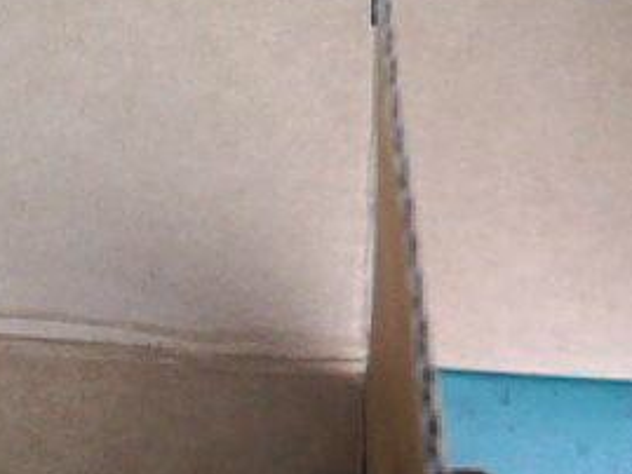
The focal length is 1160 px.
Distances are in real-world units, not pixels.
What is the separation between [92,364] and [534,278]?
7.7 cm

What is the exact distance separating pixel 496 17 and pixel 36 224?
0.296 ft

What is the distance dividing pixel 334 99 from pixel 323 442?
0.060 metres

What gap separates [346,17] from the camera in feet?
0.684

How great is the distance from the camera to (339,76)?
206 millimetres

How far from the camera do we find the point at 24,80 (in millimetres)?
195

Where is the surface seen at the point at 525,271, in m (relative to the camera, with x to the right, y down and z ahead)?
(0.037, 0.006, 0.202)

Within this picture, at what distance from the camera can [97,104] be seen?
196mm

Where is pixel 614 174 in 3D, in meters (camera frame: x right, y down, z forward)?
(0.055, -0.011, 0.210)

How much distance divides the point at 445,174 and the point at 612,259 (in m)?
0.034

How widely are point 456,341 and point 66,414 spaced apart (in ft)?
0.213

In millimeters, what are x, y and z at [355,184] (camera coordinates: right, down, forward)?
(7, -9, 201)

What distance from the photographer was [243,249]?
19.4 centimetres

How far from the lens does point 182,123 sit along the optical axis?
0.649ft

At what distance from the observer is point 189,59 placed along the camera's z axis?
0.659ft

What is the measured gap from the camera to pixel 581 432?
0.198 metres

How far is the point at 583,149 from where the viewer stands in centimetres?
21.0

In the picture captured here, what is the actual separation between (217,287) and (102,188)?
2.5cm
